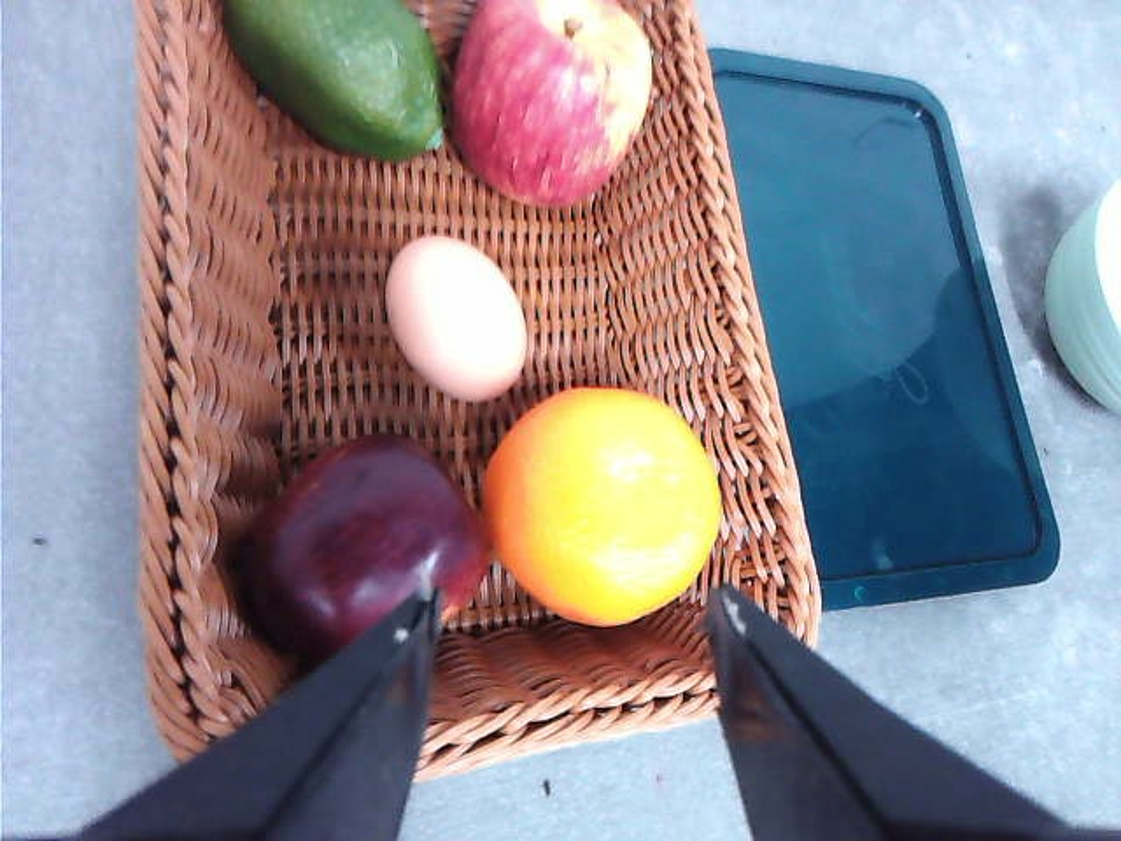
1. which is deeper the basket seen at (211, 440) or the red apple seen at (550, 98)
the red apple
2. Determine the physical width of the egg seen at (454, 318).
4.3 cm
3. I'd like the distance from the camera to the green avocado-like fruit seen at (342, 70).
26.3 cm
4. What distance is the dark plum-coloured fruit seen at (361, 544) from the camera at?
21.0 cm
5. What size is the egg seen at (454, 318) along its longest edge?
6.0 cm
